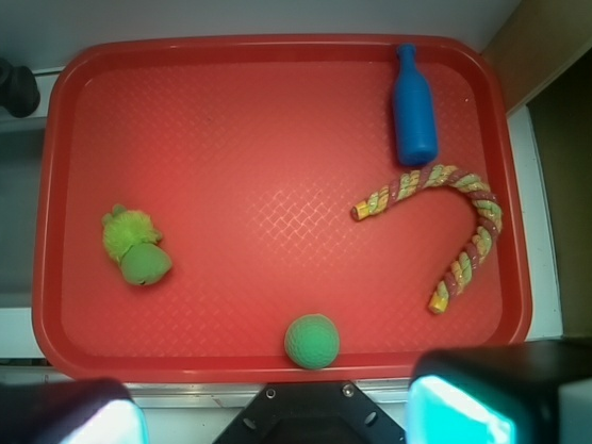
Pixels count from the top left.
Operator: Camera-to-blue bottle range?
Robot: The distance from the camera to the blue bottle is 283 millimeters.
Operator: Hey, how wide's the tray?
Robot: For the tray, the width is 403 millimeters.
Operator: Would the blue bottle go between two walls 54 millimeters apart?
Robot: Yes
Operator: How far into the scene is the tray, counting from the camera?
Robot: The depth of the tray is 270 millimeters.
